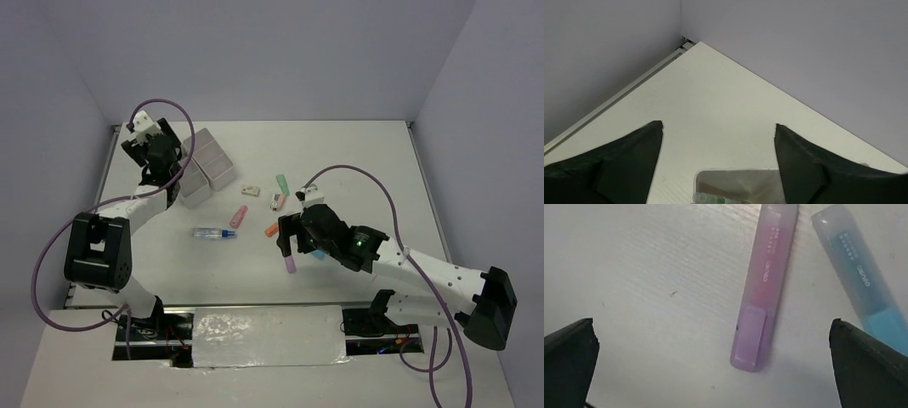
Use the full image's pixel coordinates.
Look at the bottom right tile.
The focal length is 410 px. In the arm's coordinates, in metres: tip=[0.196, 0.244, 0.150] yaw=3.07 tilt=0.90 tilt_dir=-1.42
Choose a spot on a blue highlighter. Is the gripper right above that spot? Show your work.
Blue highlighter: at (864, 281)
Where the gripper would land: (771, 307)
Error right in the image ~ 0.059 m
Error up in the image ~ 0.017 m
Image right, in the arm's axes = (cos(yaw), sin(yaw)) = (cos(3.07), sin(3.07)) = (-0.997, 0.072)
Image up, in the arm's axes = (-sin(yaw), cos(yaw)) = (-0.072, -0.997)
Move = error right * image right + error up * image up = 0.059 * (-0.997, 0.072) + 0.017 * (-0.072, -0.997) = (-0.060, -0.013) m
New position = tip + move = (0.196, 0.244) + (-0.060, -0.013) = (0.136, 0.231) m
Distance to move = sqrt((-0.060)**2 + (-0.013)**2) = 0.061 m
Lined up (within 0.02 m)? 0.061 >= 0.02, so no
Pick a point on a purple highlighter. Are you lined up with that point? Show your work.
Purple highlighter: at (762, 286)
Where the gripper would land: (771, 307)
Error right in the image ~ -0.005 m
Error up in the image ~ 0.014 m
Image right, in the arm's axes = (cos(yaw), sin(yaw)) = (cos(3.07), sin(3.07)) = (-0.997, 0.072)
Image up, in the arm's axes = (-sin(yaw), cos(yaw)) = (-0.072, -0.997)
Move = error right * image right + error up * image up = -0.005 * (-0.997, 0.072) + 0.014 * (-0.072, -0.997) = (0.004, -0.014) m
New position = tip + move = (0.196, 0.244) + (0.004, -0.014) = (0.200, 0.230) m
Distance to move = sqrt(0.004**2 + (-0.014)**2) = 0.015 m
Lined up (within 0.02 m)? 0.015 < 0.02, so yes
